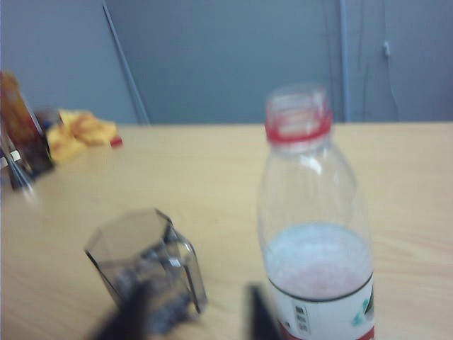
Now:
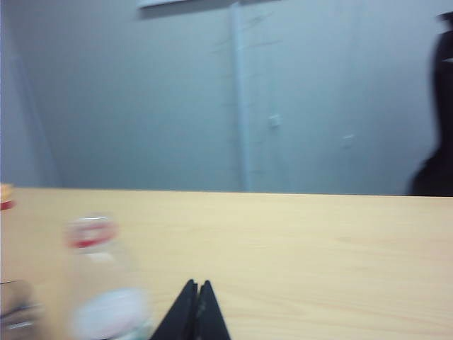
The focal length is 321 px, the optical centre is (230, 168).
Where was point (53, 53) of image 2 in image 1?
out of view
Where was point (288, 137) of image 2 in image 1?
[405, 69]
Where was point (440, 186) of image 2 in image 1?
out of view
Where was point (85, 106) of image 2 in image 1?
[174, 50]
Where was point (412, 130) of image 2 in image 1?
out of view
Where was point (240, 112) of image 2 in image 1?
[344, 42]
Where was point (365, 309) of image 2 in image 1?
out of view
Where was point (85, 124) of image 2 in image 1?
[174, 69]
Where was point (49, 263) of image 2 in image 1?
[166, 197]
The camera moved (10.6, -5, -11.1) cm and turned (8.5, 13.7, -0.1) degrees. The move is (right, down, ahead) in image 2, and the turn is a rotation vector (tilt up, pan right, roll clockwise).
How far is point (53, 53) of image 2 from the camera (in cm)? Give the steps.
In image 1: out of view, so can't triangulate
Depth ≈ 217.8 cm
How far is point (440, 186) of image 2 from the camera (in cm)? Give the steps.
In image 1: out of view, so can't triangulate
Depth ≈ 140.0 cm
